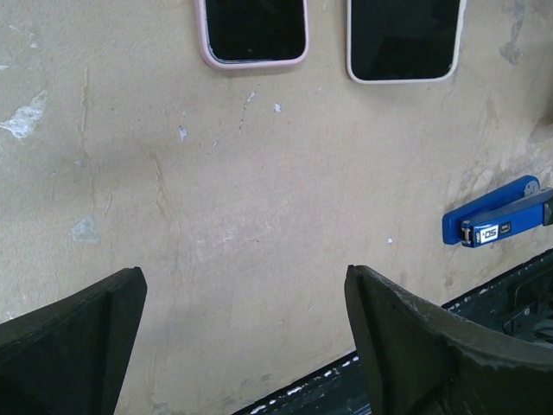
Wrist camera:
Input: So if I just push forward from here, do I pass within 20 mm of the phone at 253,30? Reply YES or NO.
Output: NO
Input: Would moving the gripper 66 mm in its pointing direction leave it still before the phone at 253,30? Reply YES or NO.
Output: YES
